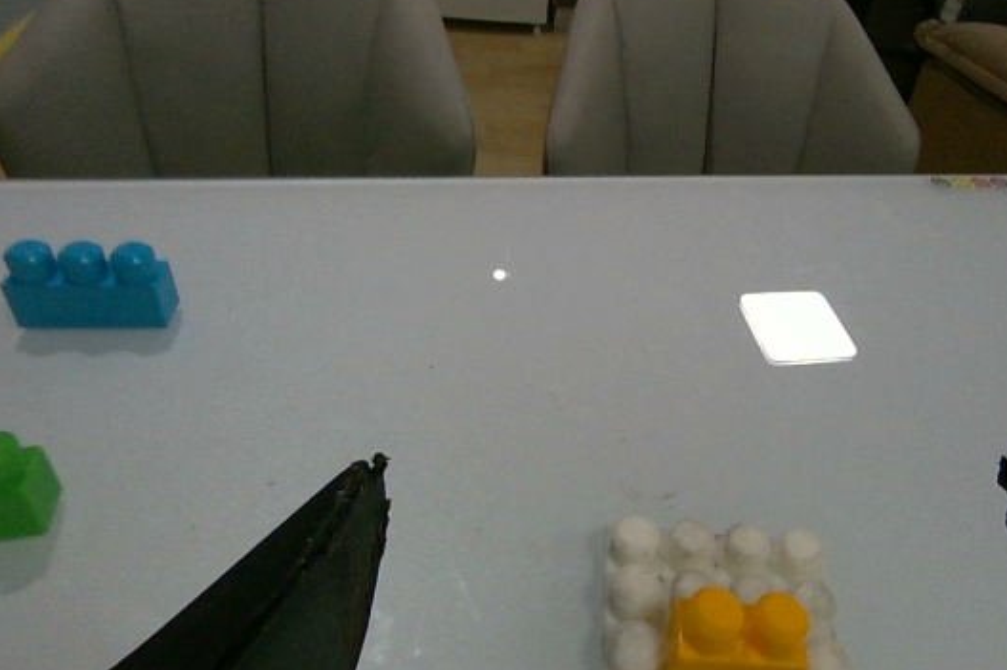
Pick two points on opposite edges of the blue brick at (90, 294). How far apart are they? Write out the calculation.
Actual size ~ 6.2 cm
Edges: (90, 243), (90, 329)
Size in pixels = 329 - 243 = 86 px
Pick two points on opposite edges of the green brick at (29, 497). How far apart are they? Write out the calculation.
Actual size ~ 5.0 cm
Edges: (29, 445), (29, 537)
Size in pixels = 537 - 445 = 92 px
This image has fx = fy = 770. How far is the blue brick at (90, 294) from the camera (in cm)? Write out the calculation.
Depth = focal length * actual size / size in pixels = 770 * 6.2 / 86 = 55.5 cm
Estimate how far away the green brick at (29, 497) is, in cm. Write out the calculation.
Depth = focal length * actual size / size in pixels = 770 * 5.0 / 92 = 41.8 cm
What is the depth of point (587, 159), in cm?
89.3
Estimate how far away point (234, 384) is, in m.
0.51
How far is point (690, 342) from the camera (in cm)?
61.2
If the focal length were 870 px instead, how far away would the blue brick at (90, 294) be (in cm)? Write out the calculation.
Depth = focal length * actual size / size in pixels = 870 * 6.2 / 86 = 62.7 cm
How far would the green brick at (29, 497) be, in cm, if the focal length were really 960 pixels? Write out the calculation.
Depth = focal length * actual size / size in pixels = 960 * 5.0 / 92 = 52.2 cm
